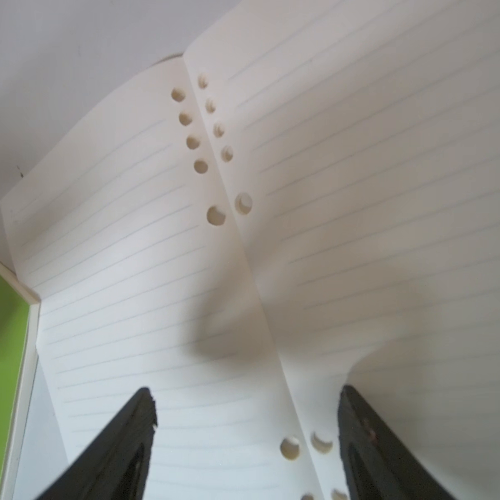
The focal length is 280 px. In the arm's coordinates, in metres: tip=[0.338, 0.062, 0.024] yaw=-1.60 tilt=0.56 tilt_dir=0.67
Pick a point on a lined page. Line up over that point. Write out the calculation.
Lined page: at (140, 276)
Going straight down, the gripper lands at: (258, 378)
Offset right in the image ≈ -0.057 m
Offset up in the image ≈ 0.035 m
Image right, in the arm's axes = (cos(yaw), sin(yaw)) = (cos(-1.60), sin(-1.60)) = (-0.029, -1.000)
Image up, in the arm's axes = (-sin(yaw), cos(yaw)) = (1.000, -0.029)
Move = offset right × image right + offset up × image up = -0.057 × (-0.029, -1.000) + 0.035 × (1.000, -0.029) = (0.037, 0.056) m
Goal = tip + move = (0.338, 0.062) + (0.037, 0.056) = (0.375, 0.118) m
Length of the move = √(0.037² + 0.056²) = 0.067 m
Lined up already (within 0.02 m)? 0.067 ≥ 0.02, so no
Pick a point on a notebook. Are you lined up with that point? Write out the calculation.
Notebook: at (345, 200)
Going straight down, the gripper lands at: (258, 378)
Offset right in the image ≈ 0.032 m
Offset up in the image ≈ 0.065 m
Image right, in the arm's axes = (cos(yaw), sin(yaw)) = (cos(-1.60), sin(-1.60)) = (-0.029, -1.000)
Image up, in the arm's axes = (-sin(yaw), cos(yaw)) = (1.000, -0.029)
Move = offset right × image right + offset up × image up = 0.032 × (-0.029, -1.000) + 0.065 × (1.000, -0.029) = (0.064, -0.034) m
Goal = tip + move = (0.338, 0.062) + (0.064, -0.034) = (0.402, 0.028) m
Length of the move = √(0.064² + (-0.034)²) = 0.072 m
Lined up (within 0.02 m)? 0.072 ≥ 0.02, so no
